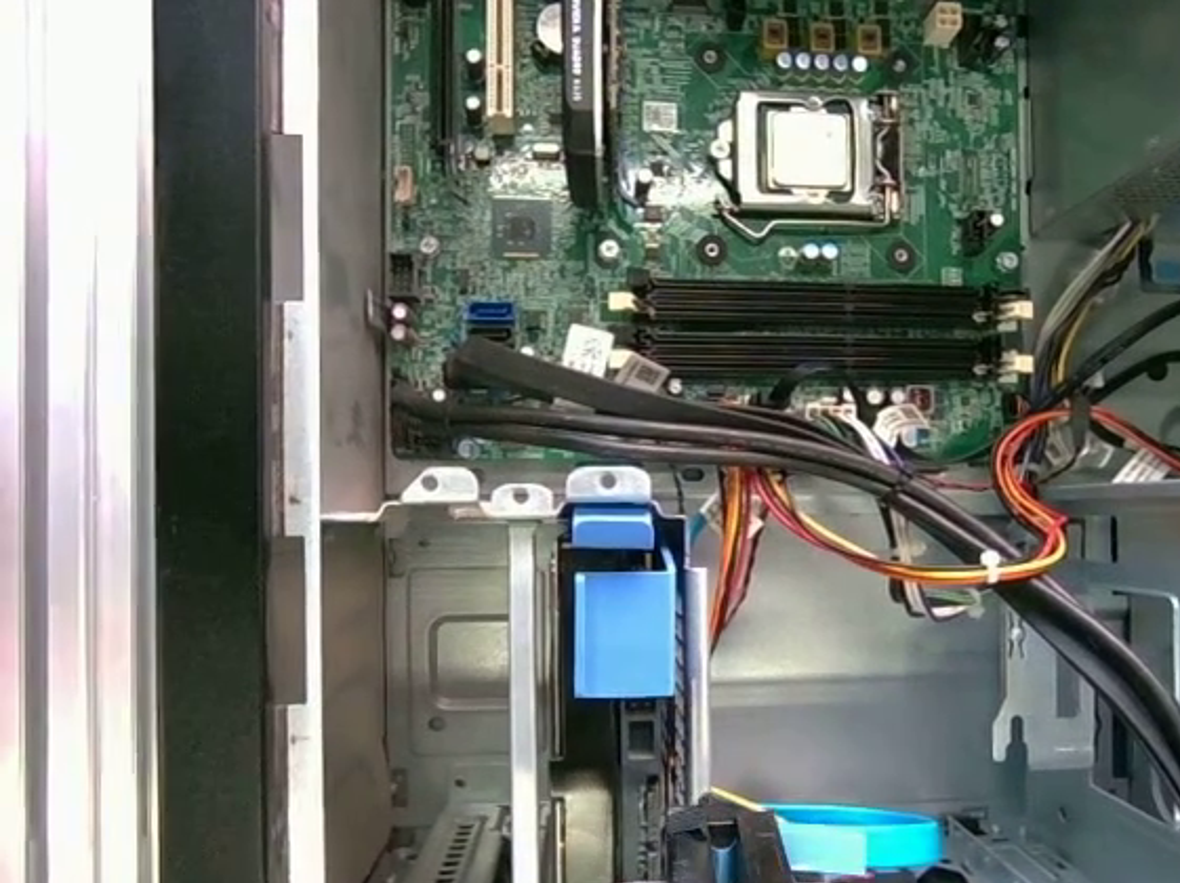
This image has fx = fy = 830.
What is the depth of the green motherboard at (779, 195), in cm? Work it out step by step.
Physical size ≈ 24.3 cm
Edge pixels: (390, 195), (1019, 195)
Size in the image = 1019 − 390 = 629 px
Depth = focal length × physical size ÷ size in the image = 830 × 24.3 ÷ 629 = 32.1 cm
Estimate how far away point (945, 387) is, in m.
0.327
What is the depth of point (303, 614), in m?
0.157
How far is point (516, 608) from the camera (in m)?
0.173
